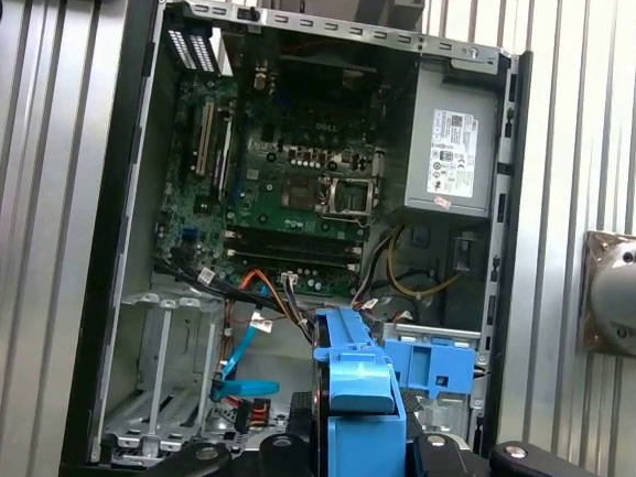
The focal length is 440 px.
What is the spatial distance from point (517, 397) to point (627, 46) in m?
0.50

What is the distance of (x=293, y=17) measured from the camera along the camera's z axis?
1.250 feet

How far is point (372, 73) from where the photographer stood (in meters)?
0.41

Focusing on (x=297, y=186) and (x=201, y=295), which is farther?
(x=297, y=186)

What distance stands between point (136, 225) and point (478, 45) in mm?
364

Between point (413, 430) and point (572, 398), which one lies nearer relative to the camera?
point (413, 430)

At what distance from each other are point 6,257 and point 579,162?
734 mm

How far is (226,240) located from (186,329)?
12.0 centimetres

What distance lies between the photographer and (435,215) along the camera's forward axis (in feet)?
1.37

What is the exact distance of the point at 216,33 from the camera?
44.3 centimetres

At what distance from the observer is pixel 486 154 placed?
401 mm

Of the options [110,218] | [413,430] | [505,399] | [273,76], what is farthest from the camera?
[505,399]

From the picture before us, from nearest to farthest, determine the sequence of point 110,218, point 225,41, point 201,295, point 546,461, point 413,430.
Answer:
point 546,461, point 413,430, point 110,218, point 225,41, point 201,295

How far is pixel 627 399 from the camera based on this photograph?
0.56m

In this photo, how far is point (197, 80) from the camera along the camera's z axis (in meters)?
0.53

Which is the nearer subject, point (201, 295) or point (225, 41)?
point (225, 41)

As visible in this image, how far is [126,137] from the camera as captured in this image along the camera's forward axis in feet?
1.19

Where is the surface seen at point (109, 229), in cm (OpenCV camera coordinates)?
(-17.1, -0.7, 35.9)

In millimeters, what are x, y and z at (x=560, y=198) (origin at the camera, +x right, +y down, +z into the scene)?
(321, -53, 573)

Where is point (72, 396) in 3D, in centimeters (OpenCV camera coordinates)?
(-19.7, 12.6, 34.7)

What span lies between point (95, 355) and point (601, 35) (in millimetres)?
720

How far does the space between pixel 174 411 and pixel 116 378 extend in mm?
66

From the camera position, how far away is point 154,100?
44.5cm
